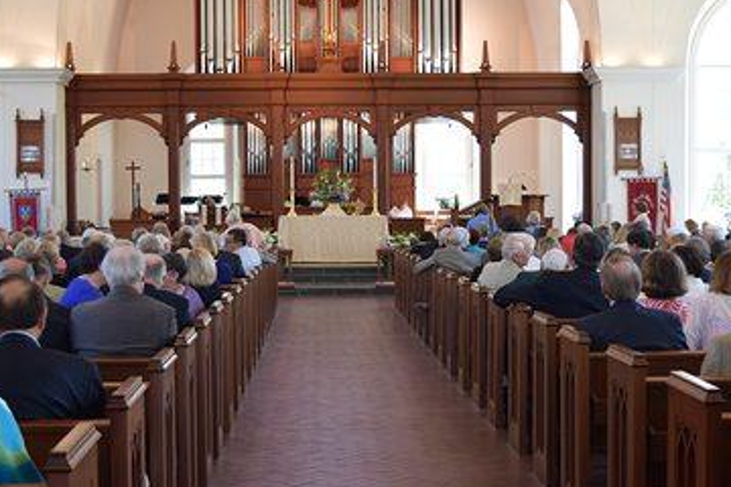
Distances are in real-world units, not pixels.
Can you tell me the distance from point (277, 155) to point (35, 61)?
4112 millimetres

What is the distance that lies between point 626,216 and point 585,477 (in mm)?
14893

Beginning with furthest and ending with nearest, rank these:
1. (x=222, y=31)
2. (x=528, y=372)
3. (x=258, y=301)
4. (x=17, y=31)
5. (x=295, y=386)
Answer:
(x=222, y=31) → (x=17, y=31) → (x=258, y=301) → (x=295, y=386) → (x=528, y=372)

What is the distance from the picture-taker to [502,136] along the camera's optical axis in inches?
1052

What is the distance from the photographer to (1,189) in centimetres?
2012

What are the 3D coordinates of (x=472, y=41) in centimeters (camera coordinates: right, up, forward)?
(227, 430, 2699)

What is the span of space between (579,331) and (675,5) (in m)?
15.4

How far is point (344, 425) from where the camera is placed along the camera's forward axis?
828 cm

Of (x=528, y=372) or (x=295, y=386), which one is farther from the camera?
(x=295, y=386)

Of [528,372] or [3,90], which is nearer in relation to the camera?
[528,372]

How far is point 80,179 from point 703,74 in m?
10.8

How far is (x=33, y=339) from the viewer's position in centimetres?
426

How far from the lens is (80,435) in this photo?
11.3 feet

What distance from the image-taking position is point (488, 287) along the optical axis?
9.45 m

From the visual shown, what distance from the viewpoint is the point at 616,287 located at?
19.6 ft

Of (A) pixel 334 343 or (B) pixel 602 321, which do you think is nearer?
(B) pixel 602 321

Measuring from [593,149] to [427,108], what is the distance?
284 cm

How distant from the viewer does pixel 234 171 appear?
2663 cm

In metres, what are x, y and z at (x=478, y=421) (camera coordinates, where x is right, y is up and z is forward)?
(0.75, -1.19, 8.43)

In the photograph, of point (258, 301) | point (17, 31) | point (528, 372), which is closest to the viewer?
point (528, 372)

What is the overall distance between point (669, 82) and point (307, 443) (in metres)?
14.1

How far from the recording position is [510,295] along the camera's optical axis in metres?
7.91

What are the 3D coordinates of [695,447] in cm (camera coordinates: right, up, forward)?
(107, -66, 409)
